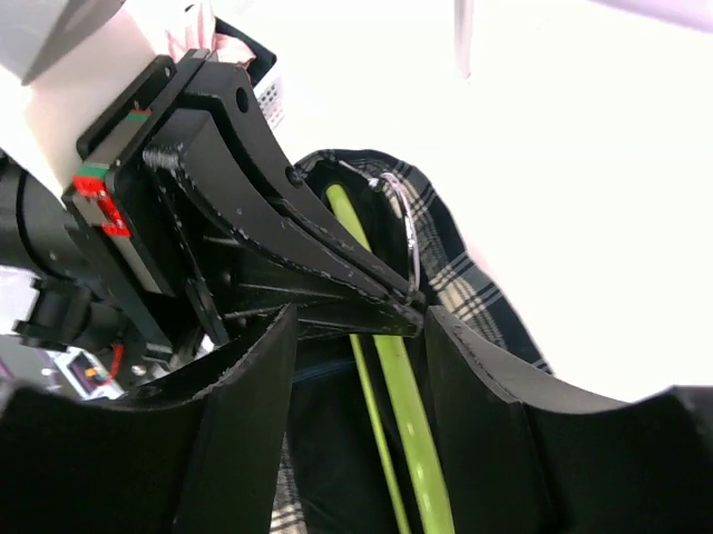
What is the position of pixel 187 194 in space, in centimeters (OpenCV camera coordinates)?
(-5.1, -2.3, 12.6)

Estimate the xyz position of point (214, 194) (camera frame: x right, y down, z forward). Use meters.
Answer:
(-0.044, -0.023, 0.130)

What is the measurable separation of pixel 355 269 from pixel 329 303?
0.019 m

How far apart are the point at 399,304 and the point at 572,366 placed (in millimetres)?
355

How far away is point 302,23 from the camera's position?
766 millimetres

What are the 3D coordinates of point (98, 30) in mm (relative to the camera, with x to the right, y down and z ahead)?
(-71, -66, 116)

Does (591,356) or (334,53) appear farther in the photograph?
(334,53)

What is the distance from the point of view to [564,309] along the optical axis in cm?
48.7

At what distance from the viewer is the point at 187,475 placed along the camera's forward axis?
0.066 metres

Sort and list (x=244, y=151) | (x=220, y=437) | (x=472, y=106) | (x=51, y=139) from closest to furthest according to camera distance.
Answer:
(x=220, y=437) → (x=51, y=139) → (x=244, y=151) → (x=472, y=106)

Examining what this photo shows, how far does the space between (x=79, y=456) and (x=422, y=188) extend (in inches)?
12.07

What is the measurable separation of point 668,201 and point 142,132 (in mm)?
570

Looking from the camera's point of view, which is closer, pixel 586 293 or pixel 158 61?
pixel 158 61

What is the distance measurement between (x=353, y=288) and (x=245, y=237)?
0.053 meters

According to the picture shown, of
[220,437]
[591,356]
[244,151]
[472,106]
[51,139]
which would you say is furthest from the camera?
[472,106]

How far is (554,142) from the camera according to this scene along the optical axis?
1.859 feet

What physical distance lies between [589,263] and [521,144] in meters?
0.184

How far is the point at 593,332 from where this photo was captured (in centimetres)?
47.2

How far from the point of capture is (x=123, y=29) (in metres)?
0.124

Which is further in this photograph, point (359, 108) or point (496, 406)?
point (359, 108)

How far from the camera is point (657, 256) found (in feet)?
1.592

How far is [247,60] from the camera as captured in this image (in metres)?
0.598

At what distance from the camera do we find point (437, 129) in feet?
1.999
